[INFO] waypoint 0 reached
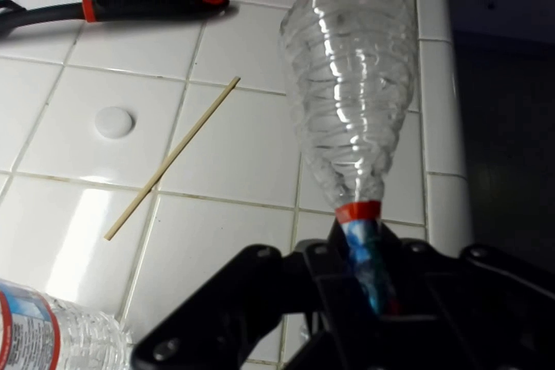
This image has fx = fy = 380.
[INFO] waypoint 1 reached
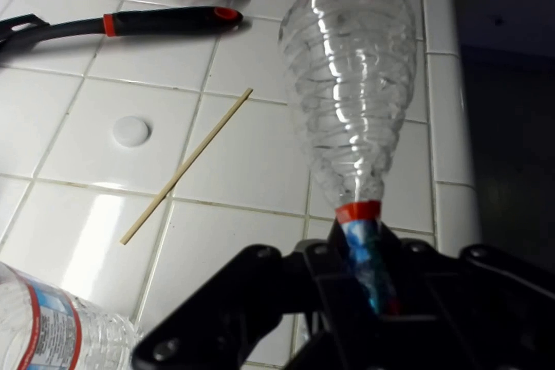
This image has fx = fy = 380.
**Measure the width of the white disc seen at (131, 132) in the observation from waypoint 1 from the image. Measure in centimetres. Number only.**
3.2

